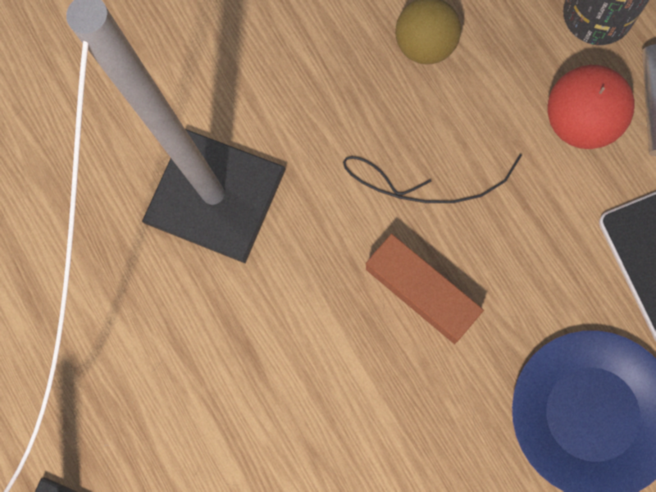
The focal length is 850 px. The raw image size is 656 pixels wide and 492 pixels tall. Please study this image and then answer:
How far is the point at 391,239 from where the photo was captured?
32.17 inches

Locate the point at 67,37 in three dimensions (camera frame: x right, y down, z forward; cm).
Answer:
(-28.2, -22.6, 92.3)

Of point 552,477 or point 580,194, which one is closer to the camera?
point 552,477

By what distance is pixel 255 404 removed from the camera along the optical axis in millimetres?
833

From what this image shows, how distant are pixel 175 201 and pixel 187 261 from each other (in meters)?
0.063

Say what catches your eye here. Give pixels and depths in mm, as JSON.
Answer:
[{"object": "ball", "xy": [428, 31], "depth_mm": 835}, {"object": "plate", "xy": [589, 413], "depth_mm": 811}]

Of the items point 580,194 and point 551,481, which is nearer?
point 551,481

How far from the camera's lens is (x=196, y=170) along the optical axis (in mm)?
752

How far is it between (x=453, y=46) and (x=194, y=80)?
0.274 meters

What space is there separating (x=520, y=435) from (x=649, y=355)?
14.6 cm

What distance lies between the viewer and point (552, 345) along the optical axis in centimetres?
81.5

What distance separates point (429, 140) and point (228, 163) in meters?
0.208

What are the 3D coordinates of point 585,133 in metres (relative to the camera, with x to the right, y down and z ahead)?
(0.245, -0.107, 0.811)

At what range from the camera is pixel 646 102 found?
2.820ft

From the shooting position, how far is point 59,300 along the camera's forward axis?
0.865 meters

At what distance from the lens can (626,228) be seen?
0.841 metres

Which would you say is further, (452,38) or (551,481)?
(452,38)

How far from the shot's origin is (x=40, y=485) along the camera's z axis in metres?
0.814
